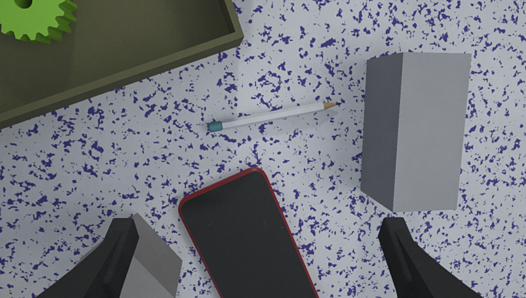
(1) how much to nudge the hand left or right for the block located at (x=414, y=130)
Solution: Taken left-right from the claw, the block located at (x=414, y=130) is located 9.7 centimetres right.
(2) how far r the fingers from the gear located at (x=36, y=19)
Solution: The gear located at (x=36, y=19) is located 18.7 centimetres from the end effector's fingertips.
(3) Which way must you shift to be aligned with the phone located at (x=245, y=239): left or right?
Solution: Measured against the claw, the phone located at (x=245, y=239) lies left.
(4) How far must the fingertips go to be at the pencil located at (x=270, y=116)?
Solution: Measured at the fingertips, my distance to the pencil located at (x=270, y=116) is 13.4 centimetres.
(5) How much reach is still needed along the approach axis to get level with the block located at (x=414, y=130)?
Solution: The fingertips would draw level with the block located at (x=414, y=130) after a forward move of 9.7 centimetres.
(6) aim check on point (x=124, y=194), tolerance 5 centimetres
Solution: no
